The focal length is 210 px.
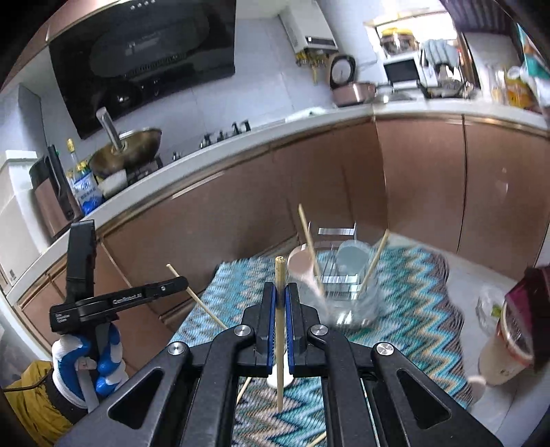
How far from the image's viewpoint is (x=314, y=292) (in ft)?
1.06

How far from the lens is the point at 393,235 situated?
1116 millimetres

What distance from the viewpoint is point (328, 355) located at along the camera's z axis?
6.3 centimetres

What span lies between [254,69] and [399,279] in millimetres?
1316

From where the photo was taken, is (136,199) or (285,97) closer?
(136,199)

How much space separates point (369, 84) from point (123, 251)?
1.54 metres

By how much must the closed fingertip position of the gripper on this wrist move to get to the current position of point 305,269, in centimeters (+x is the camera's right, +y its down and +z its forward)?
(4.2, 2.2, 22.4)

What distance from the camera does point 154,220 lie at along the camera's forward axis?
1.636 feet

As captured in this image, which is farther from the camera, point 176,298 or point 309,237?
point 176,298

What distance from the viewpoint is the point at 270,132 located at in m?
0.60

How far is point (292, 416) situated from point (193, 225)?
20.47 inches

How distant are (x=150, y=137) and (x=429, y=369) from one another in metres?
0.94

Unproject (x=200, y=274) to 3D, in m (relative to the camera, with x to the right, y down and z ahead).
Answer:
(-0.247, 0.123, 0.617)

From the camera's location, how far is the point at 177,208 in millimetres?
528

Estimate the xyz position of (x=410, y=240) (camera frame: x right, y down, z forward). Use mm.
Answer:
(723, 33, 1014)

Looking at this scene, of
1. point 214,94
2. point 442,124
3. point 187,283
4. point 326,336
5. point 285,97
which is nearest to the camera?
point 326,336

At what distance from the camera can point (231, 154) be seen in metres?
0.56

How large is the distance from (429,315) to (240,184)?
577mm

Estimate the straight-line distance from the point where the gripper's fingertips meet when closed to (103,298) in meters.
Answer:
0.16

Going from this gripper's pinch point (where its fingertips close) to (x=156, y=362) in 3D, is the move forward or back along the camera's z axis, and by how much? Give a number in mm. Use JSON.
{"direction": "back", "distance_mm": 80}

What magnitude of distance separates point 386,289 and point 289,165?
0.49 metres

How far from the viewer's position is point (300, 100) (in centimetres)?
121.1

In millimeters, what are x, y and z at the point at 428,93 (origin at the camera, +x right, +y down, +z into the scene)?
(616, -587, 570)

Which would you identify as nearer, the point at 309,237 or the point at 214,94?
the point at 309,237

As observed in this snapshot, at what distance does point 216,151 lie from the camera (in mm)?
534

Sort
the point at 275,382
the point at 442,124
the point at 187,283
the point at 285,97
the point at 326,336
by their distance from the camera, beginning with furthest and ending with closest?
the point at 285,97 > the point at 442,124 > the point at 275,382 > the point at 187,283 > the point at 326,336

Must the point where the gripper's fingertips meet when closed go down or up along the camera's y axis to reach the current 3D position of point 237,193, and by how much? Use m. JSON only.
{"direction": "up", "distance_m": 0.157}
